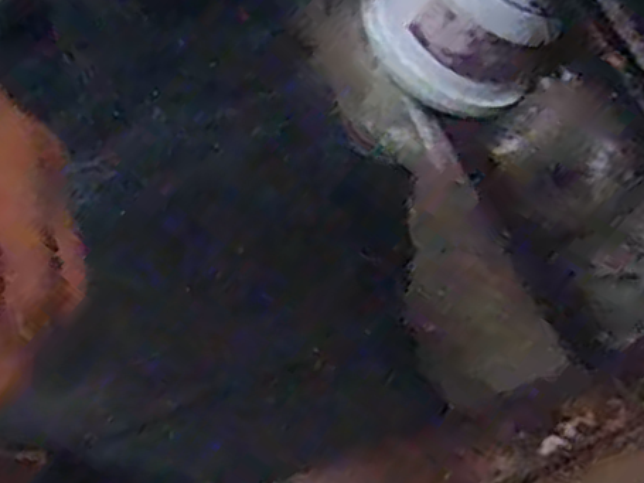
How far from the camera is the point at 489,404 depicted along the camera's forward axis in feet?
1.31

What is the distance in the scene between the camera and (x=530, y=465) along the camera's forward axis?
39.2cm

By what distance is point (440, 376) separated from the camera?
407 mm

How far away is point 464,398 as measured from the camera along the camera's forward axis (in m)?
0.40

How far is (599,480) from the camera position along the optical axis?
1.251ft

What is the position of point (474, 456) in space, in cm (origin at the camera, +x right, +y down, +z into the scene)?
(6.4, 9.1, 40.1)

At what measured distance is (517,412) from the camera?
395 millimetres

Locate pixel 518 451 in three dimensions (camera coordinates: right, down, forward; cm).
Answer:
(8.1, 8.7, 39.5)

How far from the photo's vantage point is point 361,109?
14.95 inches

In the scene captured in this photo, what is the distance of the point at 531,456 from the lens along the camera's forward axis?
0.39 m

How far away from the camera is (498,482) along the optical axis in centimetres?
39.6
